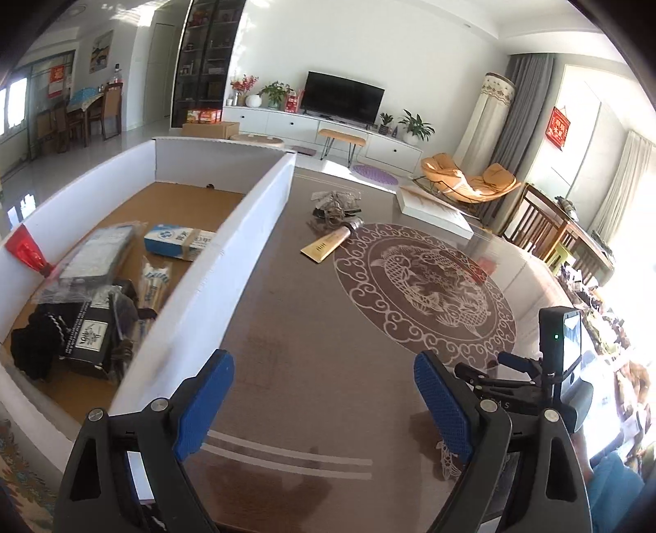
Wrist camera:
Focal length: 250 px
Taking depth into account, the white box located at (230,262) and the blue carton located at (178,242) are 5 in apart.
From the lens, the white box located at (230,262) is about 8 in away.
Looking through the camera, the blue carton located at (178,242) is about 11 in away.
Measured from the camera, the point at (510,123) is 70 in away.
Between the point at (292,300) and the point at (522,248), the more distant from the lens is the point at (522,248).
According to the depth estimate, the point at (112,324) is 7 in from the camera.
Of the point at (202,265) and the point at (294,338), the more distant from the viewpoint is the point at (294,338).
